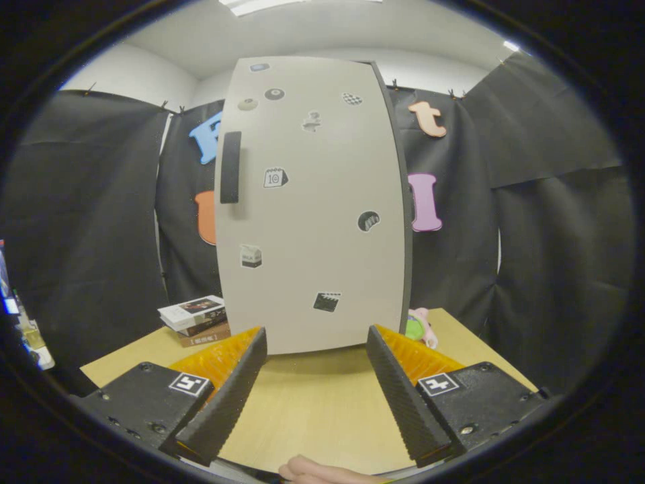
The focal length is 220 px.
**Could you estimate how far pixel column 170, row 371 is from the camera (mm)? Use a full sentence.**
Pixel column 170, row 371 lies at roughly 61 mm from the camera.

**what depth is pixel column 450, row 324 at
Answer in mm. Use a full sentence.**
Along the camera's viewing axis, pixel column 450, row 324 is 693 mm out.

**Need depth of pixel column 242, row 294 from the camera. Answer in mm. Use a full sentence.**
From the viewpoint of this photo, pixel column 242, row 294 is 358 mm away.

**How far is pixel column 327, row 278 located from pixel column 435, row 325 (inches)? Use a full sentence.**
The distance from pixel column 327, row 278 to pixel column 435, row 325 is 24.8 in.

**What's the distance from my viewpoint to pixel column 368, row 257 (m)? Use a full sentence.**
The depth of pixel column 368, row 257 is 0.371 m.

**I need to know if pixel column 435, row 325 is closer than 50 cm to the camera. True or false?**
False

